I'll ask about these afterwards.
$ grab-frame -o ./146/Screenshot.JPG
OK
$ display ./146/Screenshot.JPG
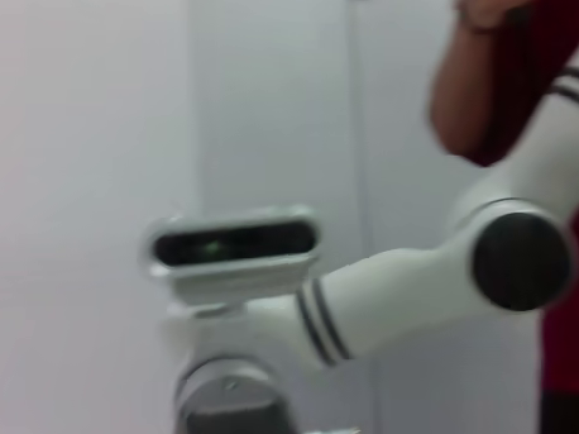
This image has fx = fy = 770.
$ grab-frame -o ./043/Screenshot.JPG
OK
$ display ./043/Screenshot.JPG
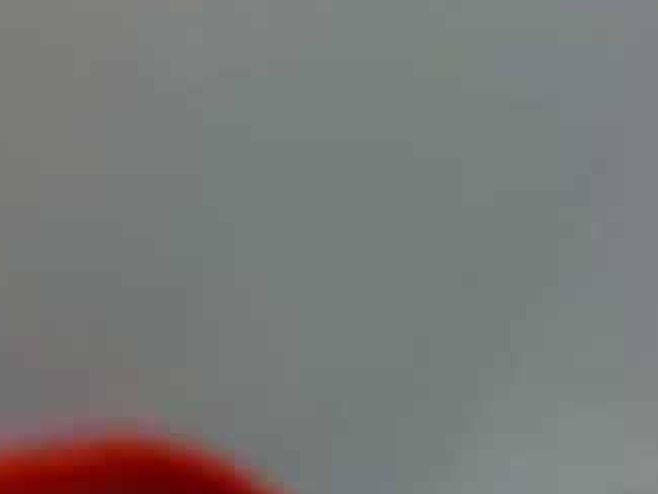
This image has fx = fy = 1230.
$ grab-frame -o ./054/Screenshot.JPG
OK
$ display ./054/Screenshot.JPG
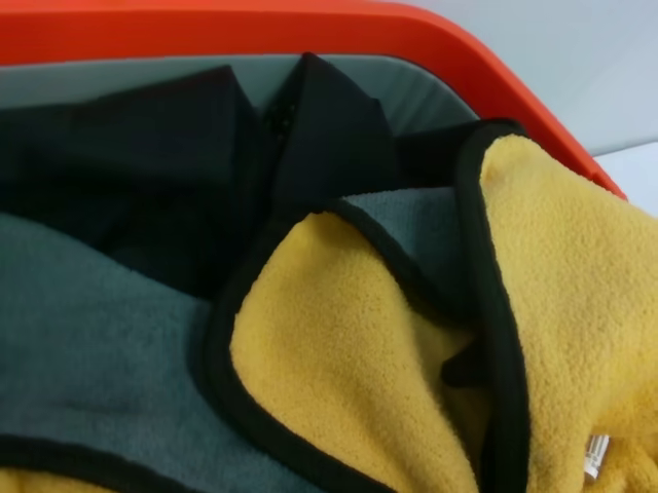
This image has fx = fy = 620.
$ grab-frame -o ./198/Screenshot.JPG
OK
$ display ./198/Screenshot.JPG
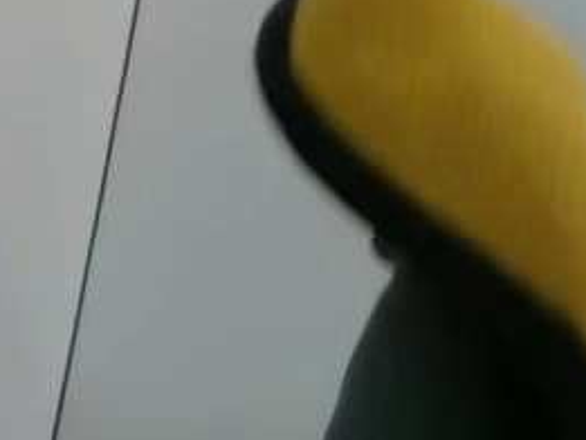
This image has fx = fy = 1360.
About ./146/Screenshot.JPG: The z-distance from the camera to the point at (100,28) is 0.79 metres.
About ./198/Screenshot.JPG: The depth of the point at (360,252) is 0.86 metres.
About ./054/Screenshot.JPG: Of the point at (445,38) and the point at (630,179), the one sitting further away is the point at (630,179).
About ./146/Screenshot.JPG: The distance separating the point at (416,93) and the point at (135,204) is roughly 0.78 metres.
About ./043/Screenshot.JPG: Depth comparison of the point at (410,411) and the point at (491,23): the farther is the point at (410,411).
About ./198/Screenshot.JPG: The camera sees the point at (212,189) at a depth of 0.88 metres.
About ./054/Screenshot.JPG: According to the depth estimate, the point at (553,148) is 0.30 metres from the camera.
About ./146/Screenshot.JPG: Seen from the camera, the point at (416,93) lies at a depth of 1.43 metres.
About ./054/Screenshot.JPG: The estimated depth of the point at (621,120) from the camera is 0.60 metres.
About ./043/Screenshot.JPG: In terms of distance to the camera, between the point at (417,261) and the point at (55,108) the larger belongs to the point at (417,261).
